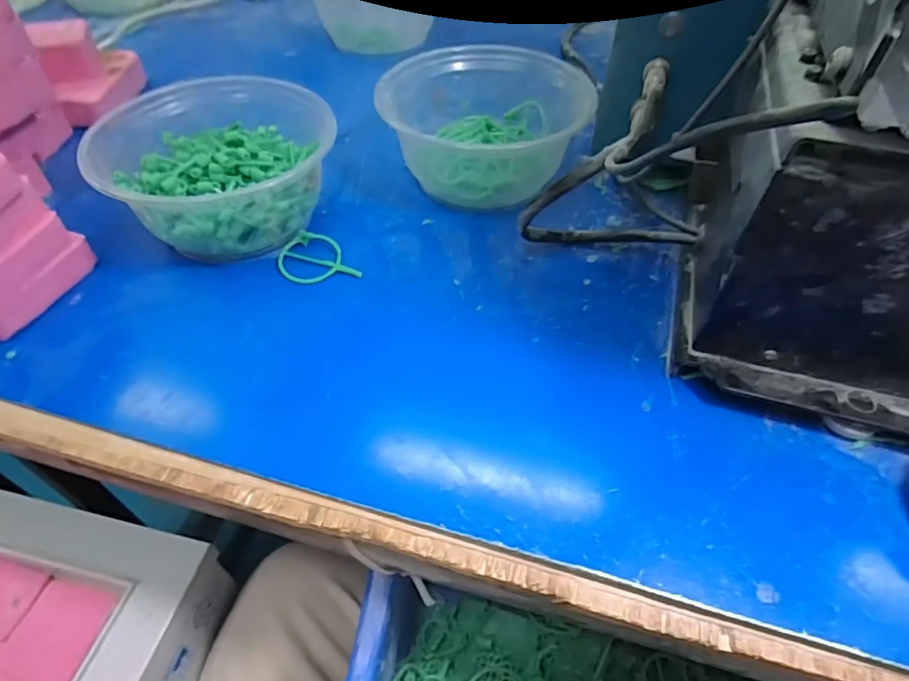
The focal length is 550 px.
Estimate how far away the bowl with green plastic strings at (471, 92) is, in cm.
37.8
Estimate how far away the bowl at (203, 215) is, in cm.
33.8
